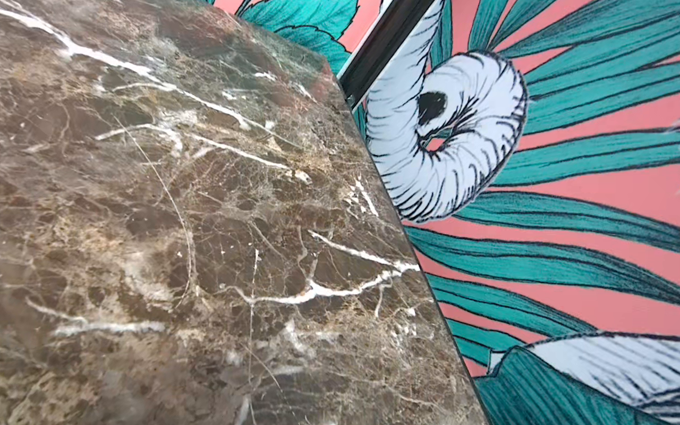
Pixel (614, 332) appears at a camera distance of 11.8 in.
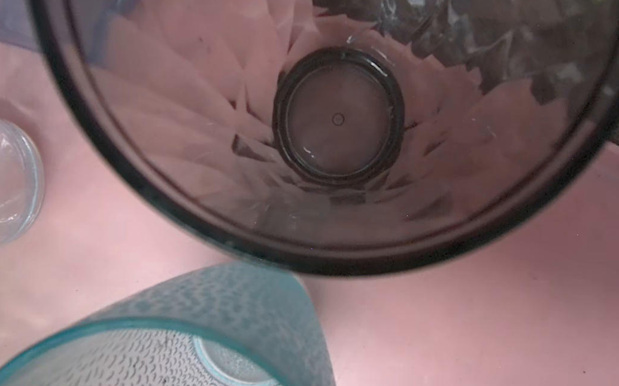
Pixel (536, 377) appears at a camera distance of 7.3 in.
